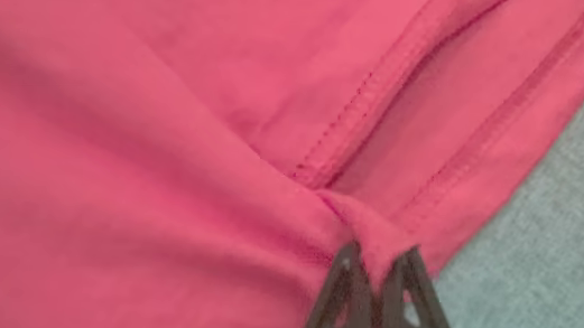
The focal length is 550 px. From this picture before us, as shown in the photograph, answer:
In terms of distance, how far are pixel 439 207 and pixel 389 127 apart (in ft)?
0.073

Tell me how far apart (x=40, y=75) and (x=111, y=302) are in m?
0.049

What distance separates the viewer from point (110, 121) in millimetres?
118

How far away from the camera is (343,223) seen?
0.107 meters

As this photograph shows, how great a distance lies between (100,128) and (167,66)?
2.2 centimetres

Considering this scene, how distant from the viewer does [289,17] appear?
13.8cm

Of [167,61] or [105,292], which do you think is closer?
[105,292]

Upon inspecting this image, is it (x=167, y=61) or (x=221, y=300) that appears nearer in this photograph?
(x=221, y=300)

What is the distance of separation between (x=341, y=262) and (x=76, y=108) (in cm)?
6.4

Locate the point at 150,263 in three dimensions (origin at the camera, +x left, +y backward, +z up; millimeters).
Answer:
(27, -111, -20)

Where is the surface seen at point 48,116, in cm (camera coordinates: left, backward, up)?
(4.9, -12.2, 0.9)

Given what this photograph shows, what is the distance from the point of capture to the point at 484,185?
12.5cm

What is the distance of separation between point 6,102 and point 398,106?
84 mm

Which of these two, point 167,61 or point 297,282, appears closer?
point 297,282

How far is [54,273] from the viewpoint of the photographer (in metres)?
0.111

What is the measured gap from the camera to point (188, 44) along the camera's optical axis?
0.134 metres

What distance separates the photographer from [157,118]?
11.6cm

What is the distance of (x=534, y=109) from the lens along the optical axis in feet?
0.437

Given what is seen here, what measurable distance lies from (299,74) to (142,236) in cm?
5.0

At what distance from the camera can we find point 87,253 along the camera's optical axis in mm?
112

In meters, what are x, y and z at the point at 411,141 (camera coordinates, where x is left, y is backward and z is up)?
(-0.028, -0.128, 0.005)
